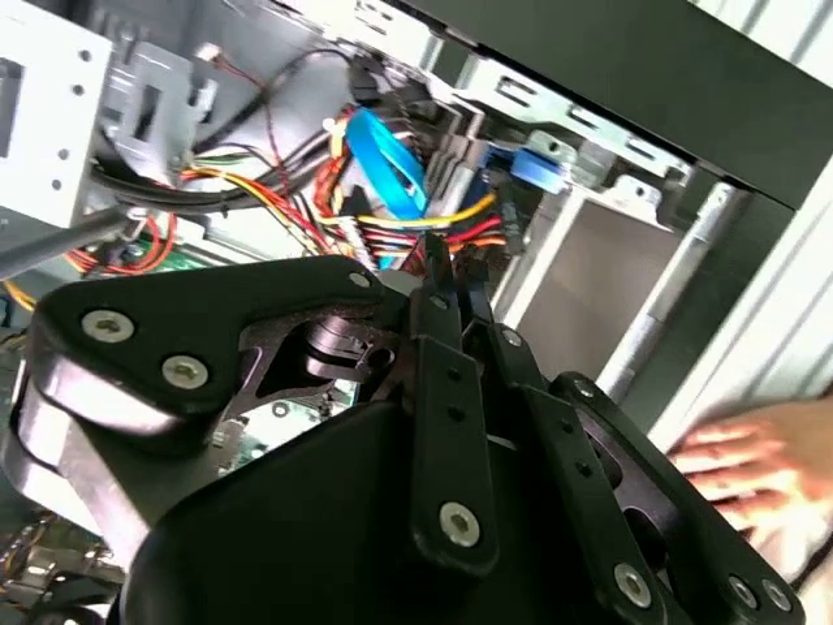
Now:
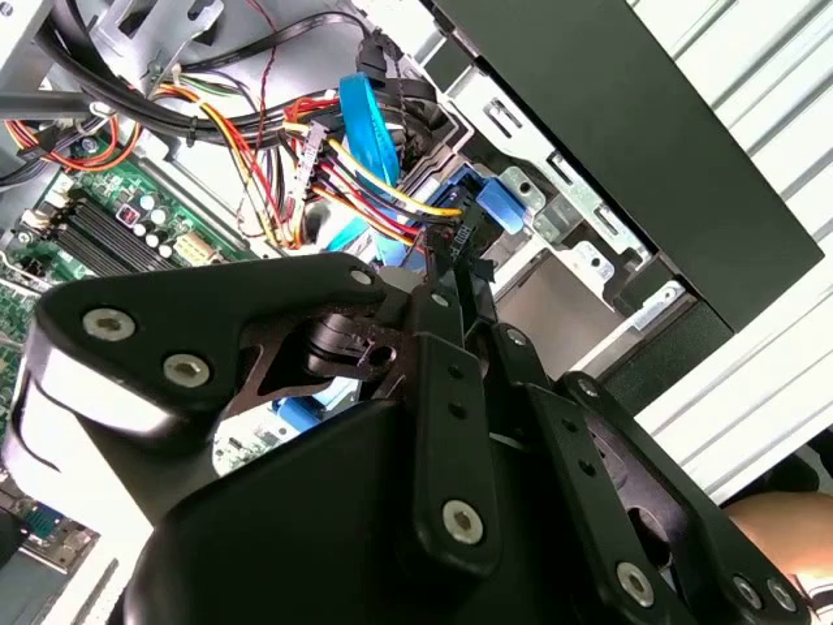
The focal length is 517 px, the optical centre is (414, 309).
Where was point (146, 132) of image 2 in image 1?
[179, 219]
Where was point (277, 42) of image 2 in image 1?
[267, 97]
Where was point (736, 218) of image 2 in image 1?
[763, 104]
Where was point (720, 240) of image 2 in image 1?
[754, 129]
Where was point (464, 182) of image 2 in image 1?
[491, 163]
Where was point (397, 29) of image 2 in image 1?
[396, 46]
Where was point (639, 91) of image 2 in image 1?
[634, 21]
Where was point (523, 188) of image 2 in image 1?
[552, 148]
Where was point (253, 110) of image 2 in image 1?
[269, 166]
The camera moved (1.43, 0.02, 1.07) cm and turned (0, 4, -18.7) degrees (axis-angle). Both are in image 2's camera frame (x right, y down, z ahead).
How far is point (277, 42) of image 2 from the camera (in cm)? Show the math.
In image 1: (267, 97)
Lens distortion: small
Without the rotation = (267, 97) rotated by (0, -4, 18.7) degrees = (306, 51)
Shift in x = 306 − 277 = 29 px
Pixels from centre = 306 − 414 = -108 px
Depth = (focal length × move right − pixels from centre × move ahead) / shift = (517 × 1.43 − (-108) × 1.07) / 29 = (739.31 − (-115.56)) / 29 = 854.87 / 29 = 29.5 cm
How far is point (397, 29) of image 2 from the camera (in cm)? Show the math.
In image 1: (396, 46)
Lens distortion: small
Without the rotation = (396, 46) rotated by (0, -4, 18.7) degrees = (446, 49)
Shift in x = 446 − 397 = 49 px
Pixels from centre = 446 − 414 = 32 px
Depth = (focal length × move right − pixels from centre × move ahead) / shift = (517 × 1.43 − 32 × 1.07) / 49 = (739.31 − 34.24) / 49 = 705.07 / 49 = 14.4 cm
